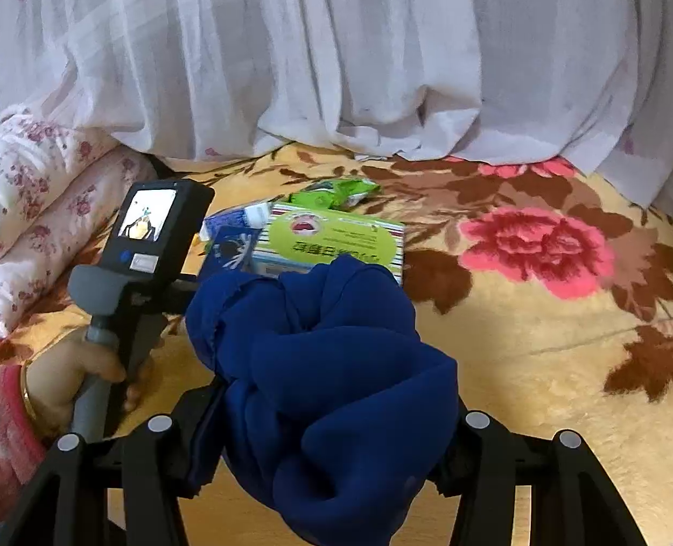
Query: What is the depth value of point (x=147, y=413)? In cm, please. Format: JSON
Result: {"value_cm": 21.5}
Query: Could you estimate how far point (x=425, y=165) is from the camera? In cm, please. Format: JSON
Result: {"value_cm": 52.9}
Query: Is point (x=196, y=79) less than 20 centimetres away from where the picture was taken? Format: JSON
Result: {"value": false}
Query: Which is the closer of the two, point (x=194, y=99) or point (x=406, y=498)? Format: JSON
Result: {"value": "point (x=406, y=498)"}
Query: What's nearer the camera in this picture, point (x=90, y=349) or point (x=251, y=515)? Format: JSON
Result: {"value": "point (x=251, y=515)"}
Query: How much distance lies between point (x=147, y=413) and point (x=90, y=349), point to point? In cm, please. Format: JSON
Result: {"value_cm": 7.4}
